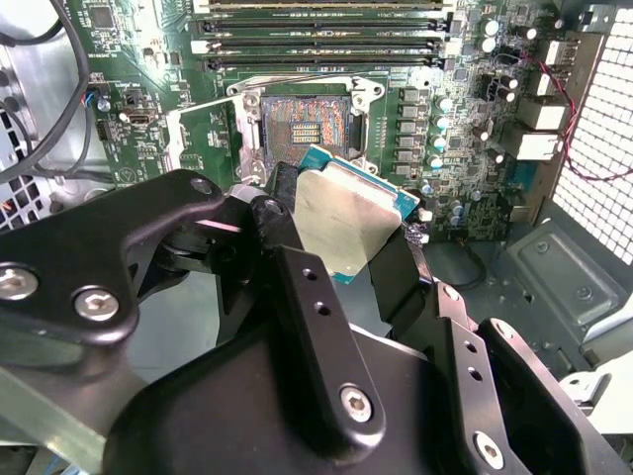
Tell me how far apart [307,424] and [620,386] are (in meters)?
0.200

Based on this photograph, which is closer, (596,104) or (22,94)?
(596,104)

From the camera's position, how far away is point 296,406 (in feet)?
0.217

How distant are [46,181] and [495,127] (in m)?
0.339

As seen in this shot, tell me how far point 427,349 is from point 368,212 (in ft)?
0.189

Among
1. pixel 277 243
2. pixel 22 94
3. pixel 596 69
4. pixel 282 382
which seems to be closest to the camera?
pixel 282 382

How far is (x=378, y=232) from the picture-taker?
0.146 meters

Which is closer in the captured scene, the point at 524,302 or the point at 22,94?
the point at 524,302

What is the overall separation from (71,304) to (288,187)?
78 millimetres

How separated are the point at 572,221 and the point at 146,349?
0.872 feet

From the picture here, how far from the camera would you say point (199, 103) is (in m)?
0.259

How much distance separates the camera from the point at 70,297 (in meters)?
0.061

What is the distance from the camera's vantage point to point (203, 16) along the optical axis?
0.749 ft

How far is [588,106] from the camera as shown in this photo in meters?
0.223

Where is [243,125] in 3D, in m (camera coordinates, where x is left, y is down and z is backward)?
(0.047, -0.072, -0.257)

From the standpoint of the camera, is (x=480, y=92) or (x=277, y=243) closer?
(x=277, y=243)

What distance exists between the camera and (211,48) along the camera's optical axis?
0.759 ft

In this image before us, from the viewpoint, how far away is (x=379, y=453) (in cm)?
6.4

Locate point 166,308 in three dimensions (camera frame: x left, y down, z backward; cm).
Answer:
(9.6, 4.7, -25.3)

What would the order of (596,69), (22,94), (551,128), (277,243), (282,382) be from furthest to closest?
(22,94)
(551,128)
(596,69)
(277,243)
(282,382)

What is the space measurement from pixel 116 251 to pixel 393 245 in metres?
0.097

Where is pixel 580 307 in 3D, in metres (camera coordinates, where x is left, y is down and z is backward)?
(-0.139, 0.038, -0.204)

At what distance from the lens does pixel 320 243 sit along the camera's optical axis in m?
0.151
